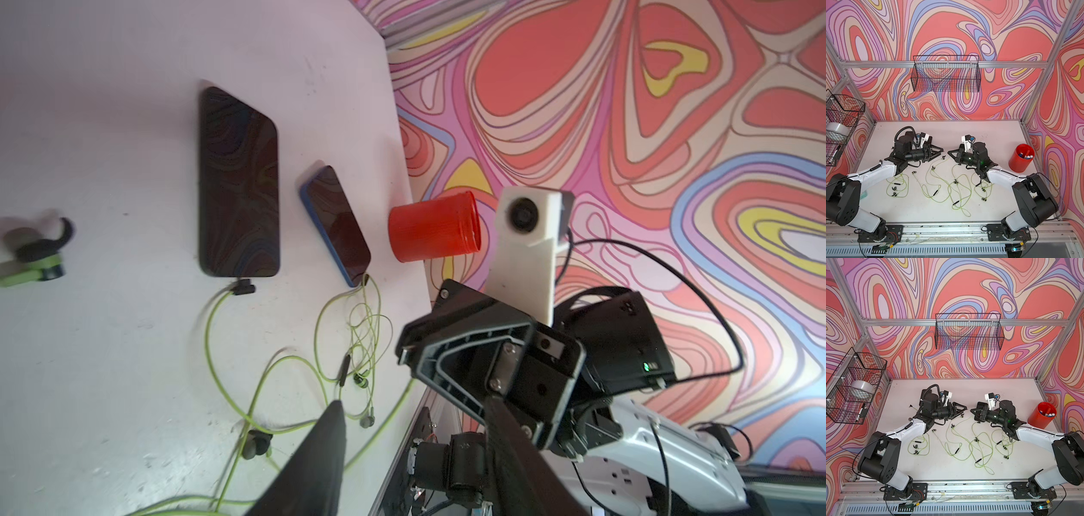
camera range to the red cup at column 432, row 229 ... 0.502 m.
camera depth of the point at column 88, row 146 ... 0.167 m.
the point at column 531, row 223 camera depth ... 0.180 m.
